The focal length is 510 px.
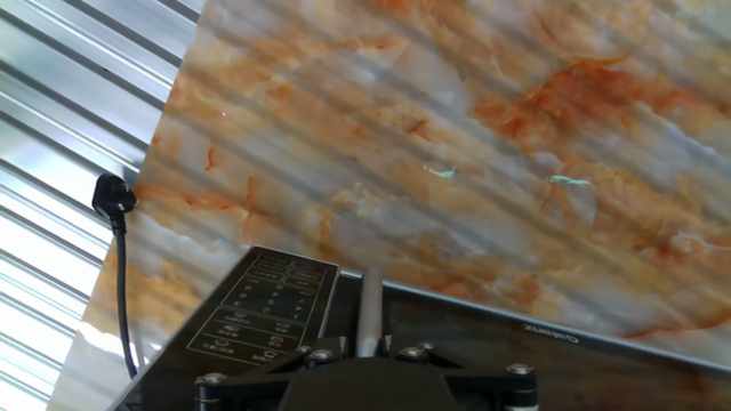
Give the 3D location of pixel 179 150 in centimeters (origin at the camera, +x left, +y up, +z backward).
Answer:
(16.8, 5.5, -45.7)

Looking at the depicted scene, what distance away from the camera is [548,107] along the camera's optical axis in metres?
0.438

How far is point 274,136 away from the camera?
45.1 centimetres

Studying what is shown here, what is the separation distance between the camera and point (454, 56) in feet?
1.412

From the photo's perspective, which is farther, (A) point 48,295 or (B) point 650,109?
(A) point 48,295

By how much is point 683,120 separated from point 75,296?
57.1cm

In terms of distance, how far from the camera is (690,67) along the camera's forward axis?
426mm

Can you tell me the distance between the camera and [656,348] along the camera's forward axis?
0.489m

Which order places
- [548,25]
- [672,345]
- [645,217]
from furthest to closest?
[672,345]
[645,217]
[548,25]

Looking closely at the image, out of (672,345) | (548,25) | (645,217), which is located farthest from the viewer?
(672,345)

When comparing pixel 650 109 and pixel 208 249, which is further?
pixel 208 249

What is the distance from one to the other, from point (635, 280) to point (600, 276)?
0.032 meters

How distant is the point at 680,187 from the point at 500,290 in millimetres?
178

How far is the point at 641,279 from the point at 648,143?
0.124 meters

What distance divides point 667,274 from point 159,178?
467mm

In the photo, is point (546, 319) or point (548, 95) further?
point (546, 319)

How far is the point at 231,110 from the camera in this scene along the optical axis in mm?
447

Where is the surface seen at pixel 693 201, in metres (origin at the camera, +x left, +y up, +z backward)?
(-0.283, 0.010, -0.453)

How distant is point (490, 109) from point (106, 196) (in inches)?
13.17

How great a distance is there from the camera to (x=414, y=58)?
1.418 ft

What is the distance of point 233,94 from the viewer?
0.444m

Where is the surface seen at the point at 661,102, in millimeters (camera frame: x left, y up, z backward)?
(-244, 93, -434)

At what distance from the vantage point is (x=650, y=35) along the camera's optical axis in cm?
42.1
